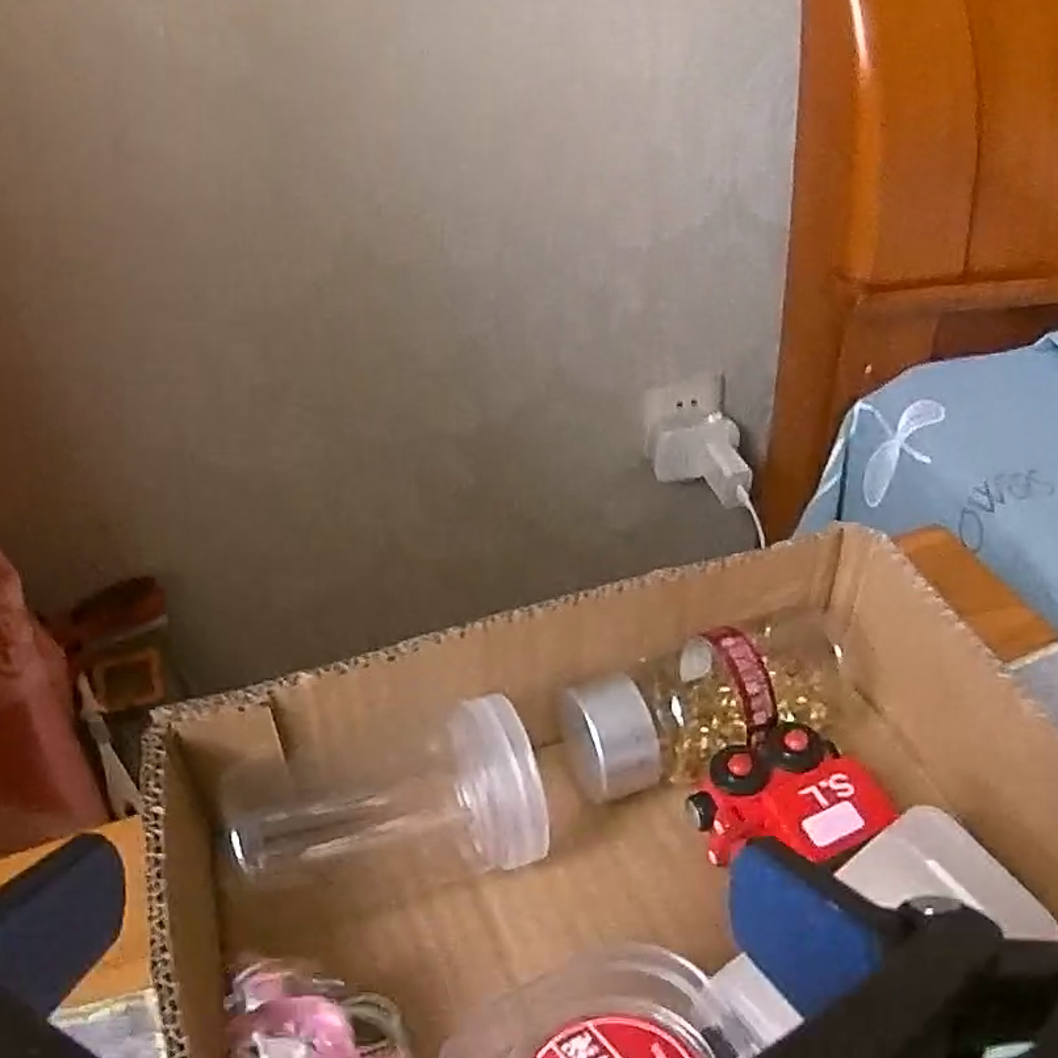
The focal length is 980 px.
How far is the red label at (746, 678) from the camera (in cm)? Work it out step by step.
Actual size ≈ 3.5 cm
Opposite edges: (721, 627), (769, 726)
Apparent size = √((769 − 721)² + (726 − 627)²) = 110 px
Depth = focal length × actual size ÷ apparent size = 980 × 3.5 ÷ 110 = 31.2 cm
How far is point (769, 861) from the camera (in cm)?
12.1
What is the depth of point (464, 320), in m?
0.824
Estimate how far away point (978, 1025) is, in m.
0.079
